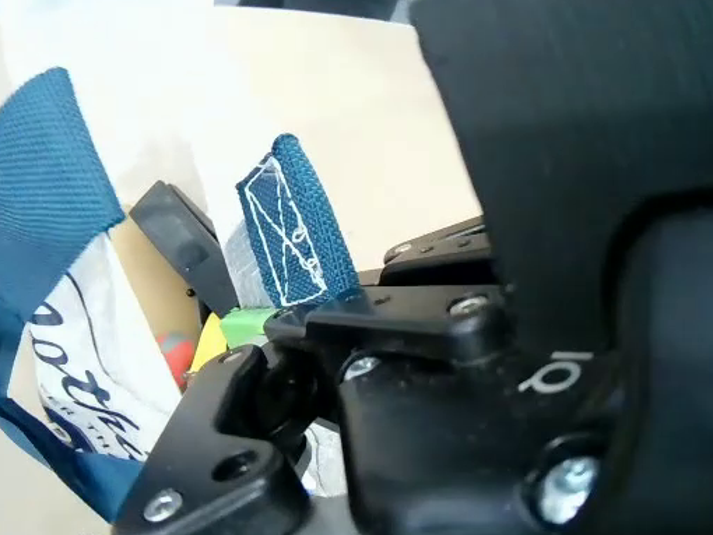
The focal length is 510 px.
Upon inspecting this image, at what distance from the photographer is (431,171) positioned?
44.0 cm

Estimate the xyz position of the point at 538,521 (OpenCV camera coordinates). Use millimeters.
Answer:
(16, 22, 38)

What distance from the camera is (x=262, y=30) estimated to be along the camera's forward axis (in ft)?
1.21

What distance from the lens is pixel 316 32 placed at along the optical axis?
0.39 m

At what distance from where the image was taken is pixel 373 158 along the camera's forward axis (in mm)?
416

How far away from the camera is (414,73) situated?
0.43m

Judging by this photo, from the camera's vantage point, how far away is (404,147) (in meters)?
0.43

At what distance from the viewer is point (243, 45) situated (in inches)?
14.31

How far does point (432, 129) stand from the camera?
44.0 centimetres

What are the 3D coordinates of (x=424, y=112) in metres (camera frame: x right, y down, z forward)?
(0.060, -0.138, 0.436)

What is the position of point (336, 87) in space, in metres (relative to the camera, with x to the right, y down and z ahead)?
(-0.016, -0.148, 0.399)

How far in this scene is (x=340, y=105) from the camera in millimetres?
402
